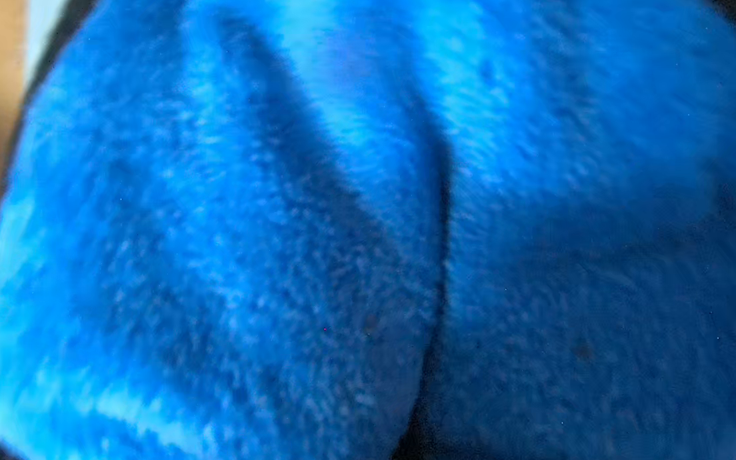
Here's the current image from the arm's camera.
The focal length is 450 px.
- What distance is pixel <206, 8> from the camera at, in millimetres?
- 83 mm
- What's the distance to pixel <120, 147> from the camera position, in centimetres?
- 7.5 cm
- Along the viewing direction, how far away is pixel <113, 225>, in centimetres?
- 7.5 cm
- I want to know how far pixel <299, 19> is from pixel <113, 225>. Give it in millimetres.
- 49 mm
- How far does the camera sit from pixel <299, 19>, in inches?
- 3.3 in
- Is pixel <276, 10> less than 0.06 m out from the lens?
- no
